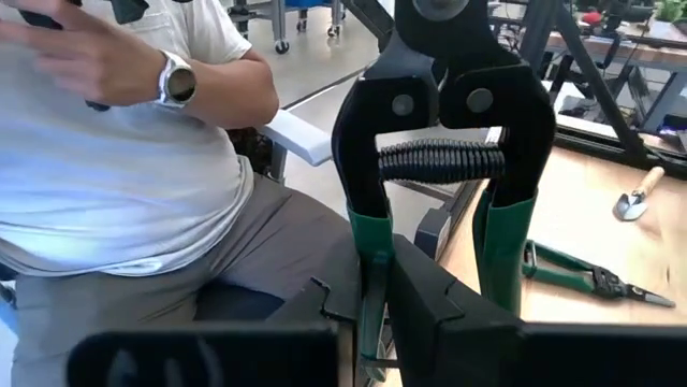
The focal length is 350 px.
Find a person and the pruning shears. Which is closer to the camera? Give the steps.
Person: at (118, 161), depth ≈ 51.7 cm
Pruning shears: at (440, 161), depth ≈ 9.0 cm
Compare the depths: 9.0 < 51.7
Closer to the camera: pruning shears
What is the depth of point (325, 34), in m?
4.927
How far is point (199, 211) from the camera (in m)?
0.611
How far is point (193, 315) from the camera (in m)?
0.637
